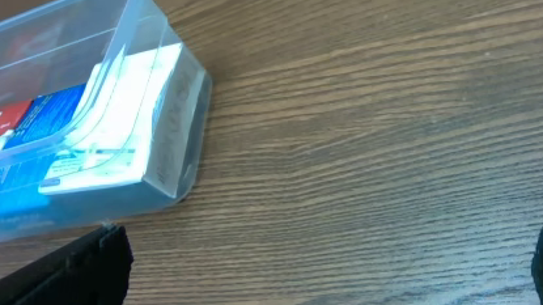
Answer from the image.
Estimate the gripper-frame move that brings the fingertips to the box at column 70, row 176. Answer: Left: 160 mm, down: 84 mm, forward: 144 mm.
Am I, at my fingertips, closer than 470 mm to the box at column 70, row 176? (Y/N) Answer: Y.
